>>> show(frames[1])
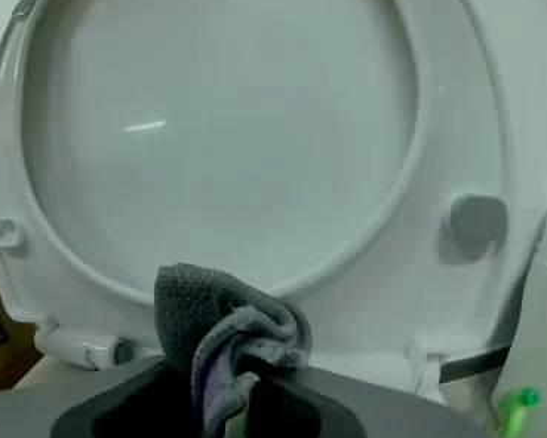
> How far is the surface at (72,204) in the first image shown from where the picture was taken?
112 mm
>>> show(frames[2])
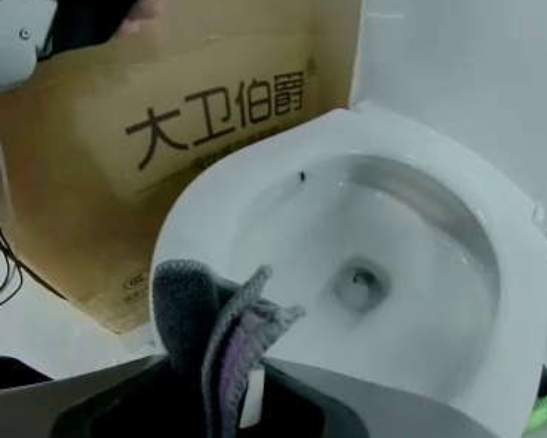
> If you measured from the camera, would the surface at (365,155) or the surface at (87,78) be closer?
The surface at (87,78)
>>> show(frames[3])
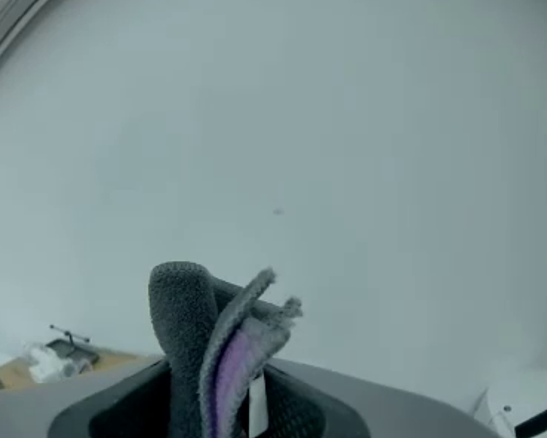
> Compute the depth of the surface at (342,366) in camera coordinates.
507 mm
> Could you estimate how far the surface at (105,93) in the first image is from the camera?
107 mm
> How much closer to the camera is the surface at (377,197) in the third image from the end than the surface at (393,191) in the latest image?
395 mm
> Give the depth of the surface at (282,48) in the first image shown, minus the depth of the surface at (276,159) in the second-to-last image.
-140 mm
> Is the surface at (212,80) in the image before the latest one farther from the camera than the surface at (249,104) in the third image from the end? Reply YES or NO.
YES
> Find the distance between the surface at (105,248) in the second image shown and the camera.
280 mm
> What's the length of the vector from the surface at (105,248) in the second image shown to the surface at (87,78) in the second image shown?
241 mm
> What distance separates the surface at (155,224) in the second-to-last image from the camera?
329 mm
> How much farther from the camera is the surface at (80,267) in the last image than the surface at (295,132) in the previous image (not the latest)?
263 mm
